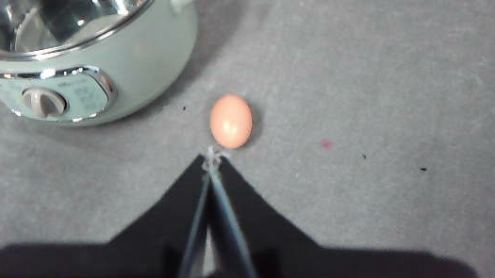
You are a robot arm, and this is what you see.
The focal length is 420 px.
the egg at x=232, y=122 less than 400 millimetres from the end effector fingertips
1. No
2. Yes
2.
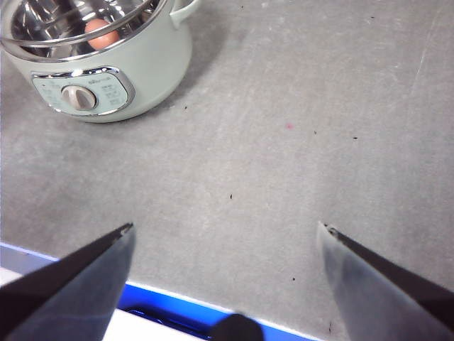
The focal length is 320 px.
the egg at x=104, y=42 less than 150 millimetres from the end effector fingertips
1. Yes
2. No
2.
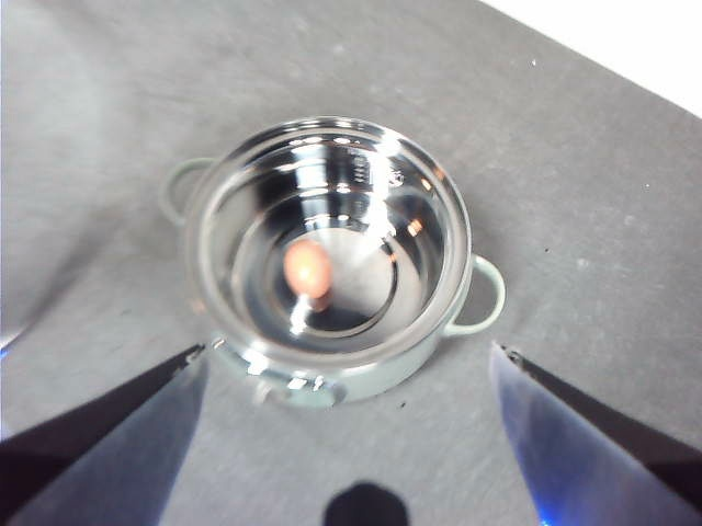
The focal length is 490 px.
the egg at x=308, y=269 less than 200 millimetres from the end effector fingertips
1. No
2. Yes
1.
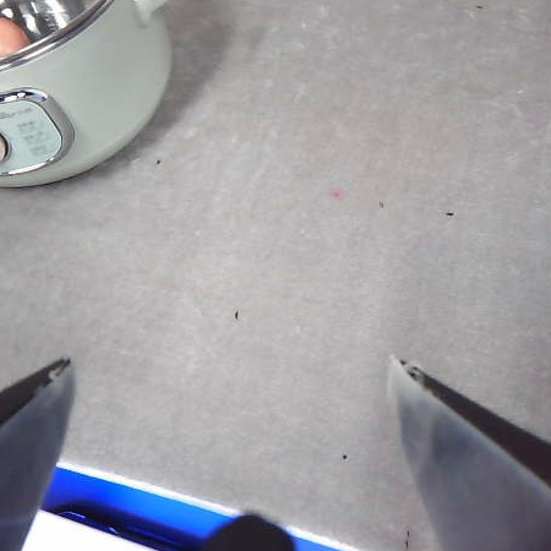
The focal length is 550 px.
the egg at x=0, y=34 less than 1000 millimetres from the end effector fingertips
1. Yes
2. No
1.
